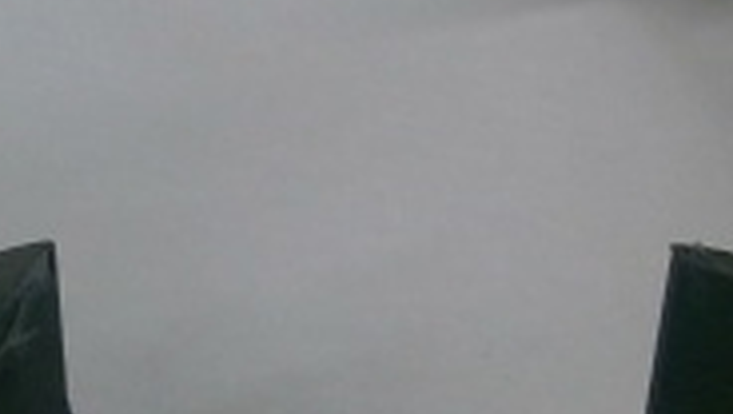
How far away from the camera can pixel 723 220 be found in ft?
0.711

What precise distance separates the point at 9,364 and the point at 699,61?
224mm

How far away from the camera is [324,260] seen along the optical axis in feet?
0.556

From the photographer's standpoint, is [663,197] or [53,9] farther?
[663,197]

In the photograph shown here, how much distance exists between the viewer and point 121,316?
0.482 ft

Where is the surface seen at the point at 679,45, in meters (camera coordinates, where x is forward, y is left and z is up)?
(0.258, -0.086, 0.044)

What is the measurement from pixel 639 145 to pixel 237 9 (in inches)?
4.08

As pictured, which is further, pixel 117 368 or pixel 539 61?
pixel 539 61

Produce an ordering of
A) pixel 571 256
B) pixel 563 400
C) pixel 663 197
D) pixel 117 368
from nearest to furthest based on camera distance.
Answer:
pixel 117 368 → pixel 563 400 → pixel 571 256 → pixel 663 197

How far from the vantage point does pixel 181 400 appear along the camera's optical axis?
141 mm

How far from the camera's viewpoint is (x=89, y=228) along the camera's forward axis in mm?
156

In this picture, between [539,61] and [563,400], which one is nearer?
[563,400]

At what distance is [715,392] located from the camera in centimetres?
9.2

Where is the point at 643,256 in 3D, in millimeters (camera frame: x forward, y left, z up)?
(201, -61, -12)

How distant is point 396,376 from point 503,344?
0.083 feet

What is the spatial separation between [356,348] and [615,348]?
5.7cm

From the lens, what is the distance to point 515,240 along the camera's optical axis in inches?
7.48

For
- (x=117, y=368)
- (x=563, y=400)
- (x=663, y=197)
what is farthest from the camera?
(x=663, y=197)

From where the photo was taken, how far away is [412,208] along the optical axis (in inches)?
7.30

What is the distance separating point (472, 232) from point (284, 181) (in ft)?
0.136

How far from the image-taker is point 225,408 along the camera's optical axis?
143 millimetres

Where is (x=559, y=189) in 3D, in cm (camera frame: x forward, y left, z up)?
(20.5, -4.3, 0.4)

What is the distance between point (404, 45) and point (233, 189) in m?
0.067
